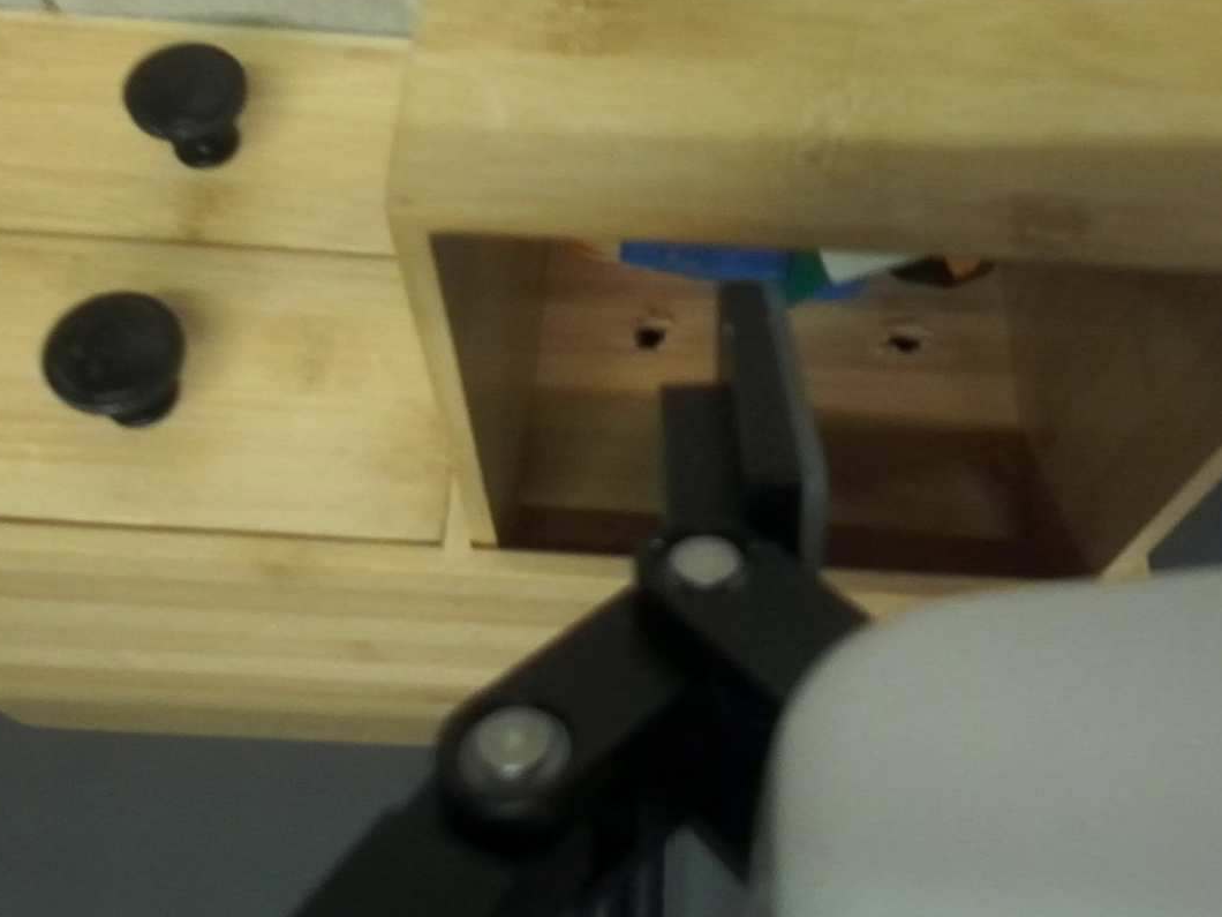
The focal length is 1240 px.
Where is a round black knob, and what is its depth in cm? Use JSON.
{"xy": [112, 356], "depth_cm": 28.2}
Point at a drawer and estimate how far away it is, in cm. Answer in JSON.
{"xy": [28, 157], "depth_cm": 33.4}
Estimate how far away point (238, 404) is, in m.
0.302
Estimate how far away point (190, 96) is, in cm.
31.8
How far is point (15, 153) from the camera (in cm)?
33.4
